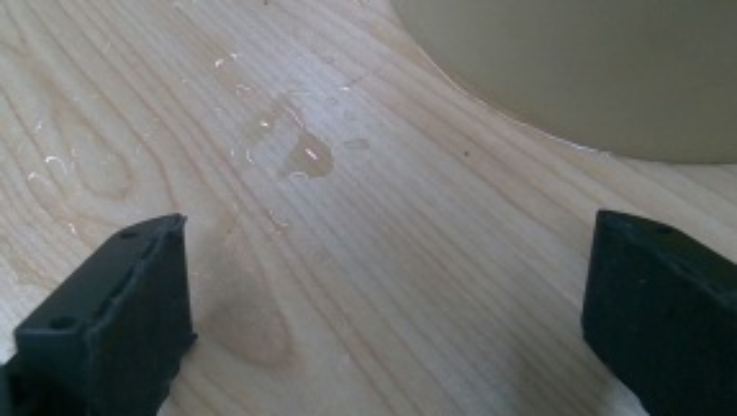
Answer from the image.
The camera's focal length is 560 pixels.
Operator: Compute the depth of the spot at pixel [337, 186] in camera coordinates. Answer in mm. A rough figure will do. Number only.
Robot: 118
Operator: So which is further, the spot at pixel [106, 1] or the spot at pixel [650, 44]?
Robot: spot at pixel [106, 1]
Operator: i need the depth for the spot at pixel [689, 273]
Answer in mm. A rough figure will do. Number only.
Robot: 72
Operator: Say the depth of the spot at pixel [62, 209]. Answer in mm. A rough figure will do. Number only.
Robot: 112
Operator: The spot at pixel [689, 273] and the spot at pixel [62, 209]: distance in mm? A rough figure will do. Number only.
Robot: 112
